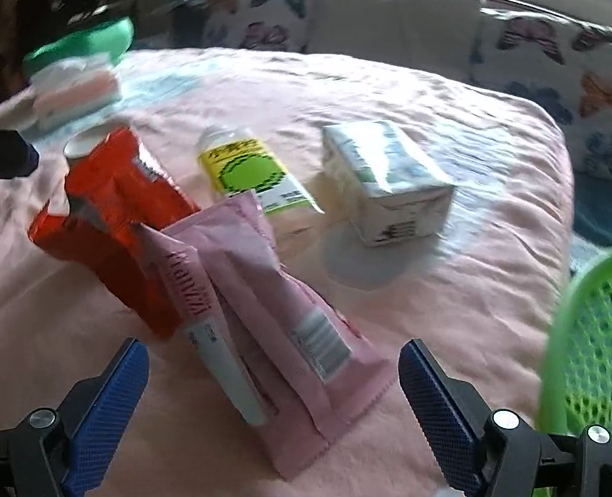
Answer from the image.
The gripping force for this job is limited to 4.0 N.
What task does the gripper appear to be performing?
Reaching for a packet

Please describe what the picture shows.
A two-fingered gripper is positioned before pink and red packets on a cloth-covered surface, with a bottle, a box and other items behind them and part of a green perforated container at the right.

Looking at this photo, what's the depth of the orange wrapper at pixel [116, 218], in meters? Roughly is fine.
~0.18 m.

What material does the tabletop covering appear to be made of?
Fabric

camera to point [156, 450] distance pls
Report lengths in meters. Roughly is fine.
~0.15 m.

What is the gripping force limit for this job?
4.0 N

